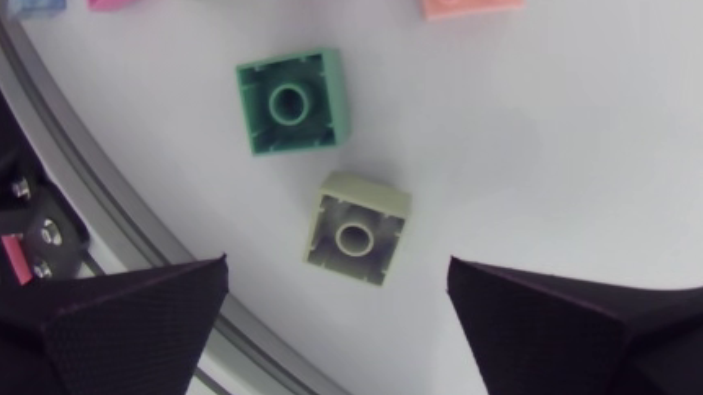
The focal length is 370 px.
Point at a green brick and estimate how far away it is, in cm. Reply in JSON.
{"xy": [294, 87], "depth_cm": 11.3}
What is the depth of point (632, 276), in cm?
12.7
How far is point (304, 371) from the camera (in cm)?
17.9
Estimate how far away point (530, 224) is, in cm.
13.2
